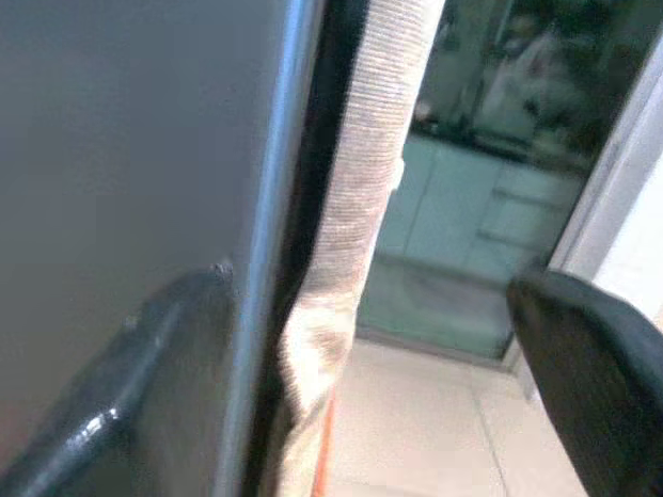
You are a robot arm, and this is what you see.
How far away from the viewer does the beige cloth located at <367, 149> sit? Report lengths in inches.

roughly 4.7 in

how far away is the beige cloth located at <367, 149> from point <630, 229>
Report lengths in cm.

roughly 117.5 cm

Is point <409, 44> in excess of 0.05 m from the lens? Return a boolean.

true

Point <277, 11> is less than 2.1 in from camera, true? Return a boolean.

false

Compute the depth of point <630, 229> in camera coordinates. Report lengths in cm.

roughly 105.1 cm

